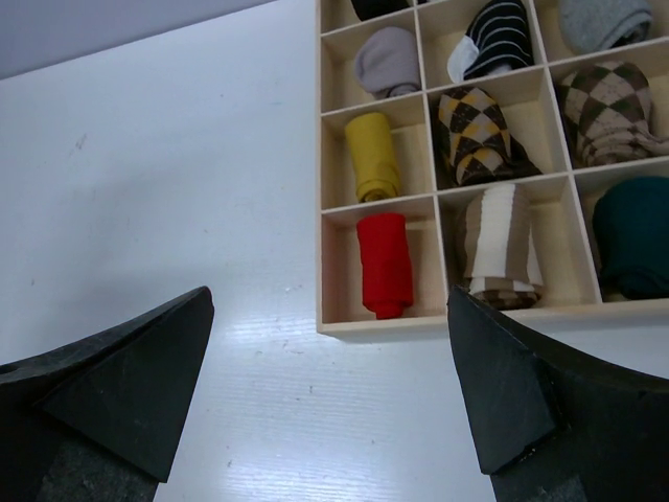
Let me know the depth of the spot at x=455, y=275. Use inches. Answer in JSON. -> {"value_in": 14.1}
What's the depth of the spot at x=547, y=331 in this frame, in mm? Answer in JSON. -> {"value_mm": 344}
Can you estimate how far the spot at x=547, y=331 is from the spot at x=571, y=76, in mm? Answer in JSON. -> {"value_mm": 227}
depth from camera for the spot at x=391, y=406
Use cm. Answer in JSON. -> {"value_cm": 36.6}
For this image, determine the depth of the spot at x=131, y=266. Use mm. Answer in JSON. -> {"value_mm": 509}
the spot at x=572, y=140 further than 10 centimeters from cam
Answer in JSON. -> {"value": true}
